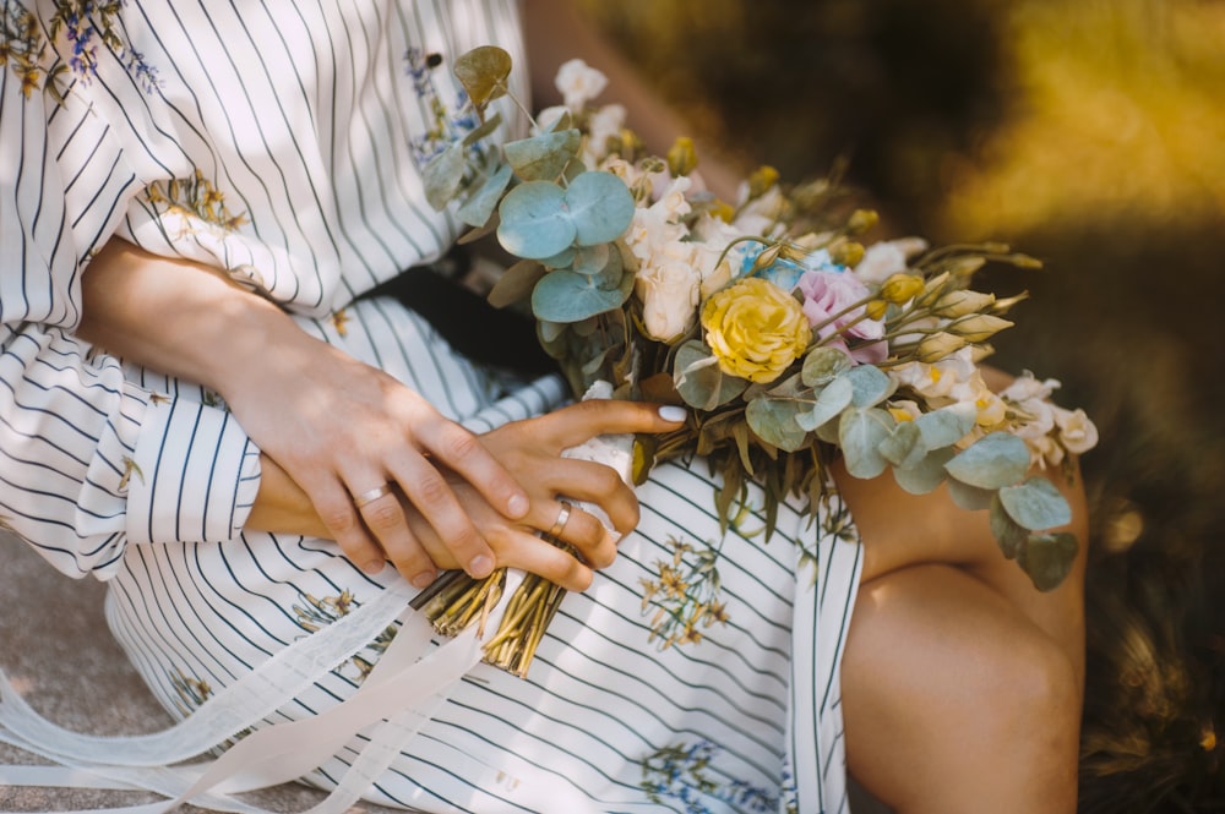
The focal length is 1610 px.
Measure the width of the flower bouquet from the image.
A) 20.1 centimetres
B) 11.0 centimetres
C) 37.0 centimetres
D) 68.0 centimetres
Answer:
C
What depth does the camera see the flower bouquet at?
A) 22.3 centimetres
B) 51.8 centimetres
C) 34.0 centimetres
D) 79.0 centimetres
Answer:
D
